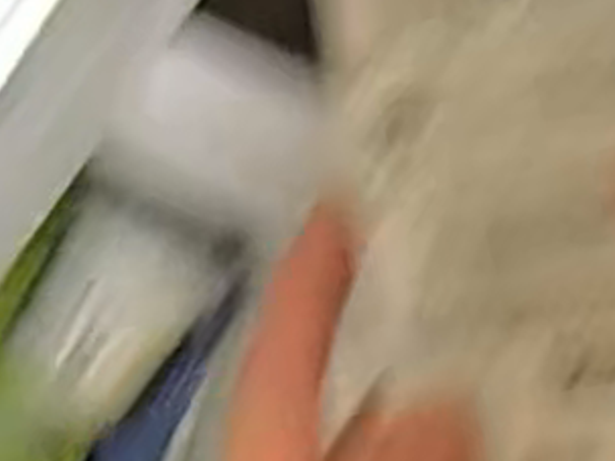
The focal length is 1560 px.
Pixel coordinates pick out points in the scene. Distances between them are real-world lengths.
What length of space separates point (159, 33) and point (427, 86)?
17.02 inches

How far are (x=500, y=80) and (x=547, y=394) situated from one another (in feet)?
0.21

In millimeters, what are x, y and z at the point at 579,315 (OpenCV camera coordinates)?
(56, 18, 321)

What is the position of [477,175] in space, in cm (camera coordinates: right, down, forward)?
(3.5, -1.1, 31.9)

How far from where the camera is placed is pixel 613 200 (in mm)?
318

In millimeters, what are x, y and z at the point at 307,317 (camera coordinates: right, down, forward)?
(0, 17, 315)

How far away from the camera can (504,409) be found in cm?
32.1

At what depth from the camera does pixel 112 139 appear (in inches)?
30.23

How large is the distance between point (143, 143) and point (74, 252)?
0.263ft

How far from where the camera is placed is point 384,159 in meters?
0.32

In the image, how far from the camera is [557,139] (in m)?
0.32

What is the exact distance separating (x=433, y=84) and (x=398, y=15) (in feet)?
0.05

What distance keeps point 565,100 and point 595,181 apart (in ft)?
0.06

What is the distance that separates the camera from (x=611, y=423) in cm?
32.0

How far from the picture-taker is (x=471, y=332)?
321mm

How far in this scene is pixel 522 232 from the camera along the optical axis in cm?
32.0

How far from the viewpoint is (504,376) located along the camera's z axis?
1.054 feet
